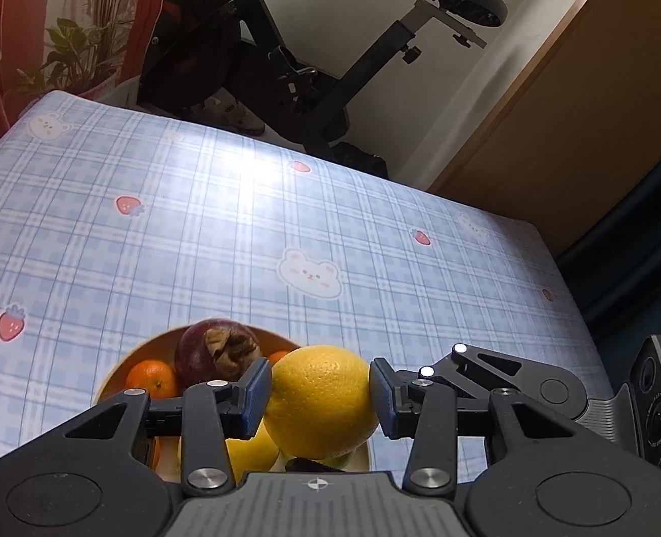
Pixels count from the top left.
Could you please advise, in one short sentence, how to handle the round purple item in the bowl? Please grip it gently around its sides so that it isn't bruised or dropped.
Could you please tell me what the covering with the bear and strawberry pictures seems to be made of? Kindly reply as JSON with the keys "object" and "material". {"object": "tablecloth", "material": "fabric or soft plastic"}
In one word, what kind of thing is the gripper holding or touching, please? Fruit
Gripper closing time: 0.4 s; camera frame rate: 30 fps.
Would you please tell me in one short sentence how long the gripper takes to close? The gripper takes 0.4 s to close.
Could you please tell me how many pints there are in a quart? Two pints
What's the depth to the dark mangosteen near 218,349? Tell me briefly. Close to 214 mm.
